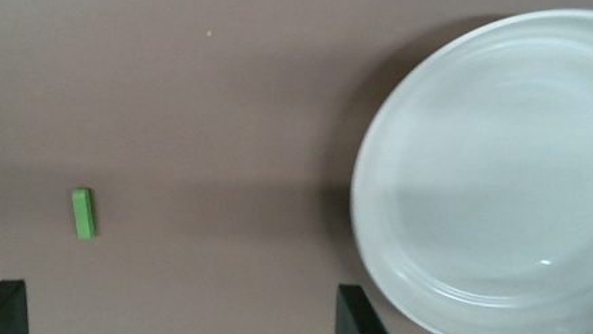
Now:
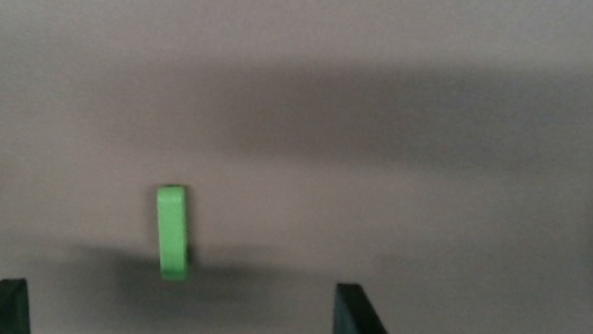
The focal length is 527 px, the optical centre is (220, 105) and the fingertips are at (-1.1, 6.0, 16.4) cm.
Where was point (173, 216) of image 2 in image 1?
[82, 205]
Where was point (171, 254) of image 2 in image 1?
[83, 226]
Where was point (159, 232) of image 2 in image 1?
[75, 214]
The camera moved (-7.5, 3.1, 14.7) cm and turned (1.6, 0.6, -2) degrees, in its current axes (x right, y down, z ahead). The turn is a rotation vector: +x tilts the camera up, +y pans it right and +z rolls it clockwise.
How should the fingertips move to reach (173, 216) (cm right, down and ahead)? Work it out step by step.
Match in image 1: (82, 205)
Lens distortion: small
Without the rotation = (82, 205) rotated by (-1.6, -0.6, 2) degrees = (72, 216)
Disparity in x = 72 - 173 = -101 px
Pixels from centre = 72 - 220 = -148 px
Depth = (focal length * move right - pixels from centre * move ahead) / disparity = (527 * (-7.5) - (-148) * 14.7) / (-101) = (-3952.5 - (-2175.6)) / (-101) = -1776.9 / (-101) = 17.6 cm
Right of the camera = (x - centre x) * depth / focal length = (173 - 220) * 17.6 / 527 = -1.6 cm
Down from the camera = (y - centre y) * depth / focal length = (216 - 105) * 17.6 / 527 = 3.7 cm
Offset = (right, down, depth) - fingertips = (-1.6, 3.7, 17.6) - (-1.1, 6.0, 16.4) = (-0.5, -2.3, 1.2) cm
Would the fingertips close on that exact spot? no
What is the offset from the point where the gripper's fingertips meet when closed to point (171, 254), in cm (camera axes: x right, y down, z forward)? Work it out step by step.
Match in image 1: (83, 226)
Lens distortion: small
Without the rotation = (83, 226) rotated by (-1.6, -0.6, 2) degrees = (72, 237)
Disparity in x = 72 - 171 = -99 px
Pixels from centre = 72 - 220 = -148 px
Depth = (focal length * move right - pixels from centre * move ahead) / disparity = (527 * (-7.5) - (-148) * 14.7) / (-99) = (-3952.5 - (-2175.6)) / (-99) = -1776.9 / (-99) = 17.9 cm
Right of the camera = (x - centre x) * depth / focal length = (171 - 220) * 17.9 / 527 = -1.7 cm
Down from the camera = (y - centre y) * depth / focal length = (254 - 105) * 17.9 / 527 = 5.1 cm
Offset = (right, down, depth) - fingertips = (-1.7, 5.1, 17.9) - (-1.1, 6.0, 16.4) = (-0.6, -0.9, 1.5) cm
Would the fingertips close on that exact spot? no
